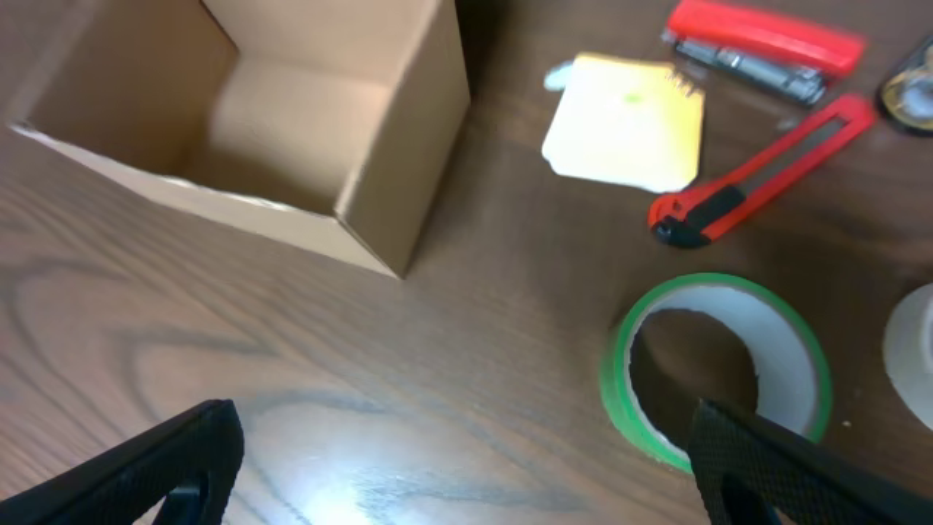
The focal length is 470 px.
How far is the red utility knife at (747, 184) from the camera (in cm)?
27.9
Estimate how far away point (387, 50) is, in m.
0.30
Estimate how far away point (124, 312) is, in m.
0.31
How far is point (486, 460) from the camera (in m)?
0.25
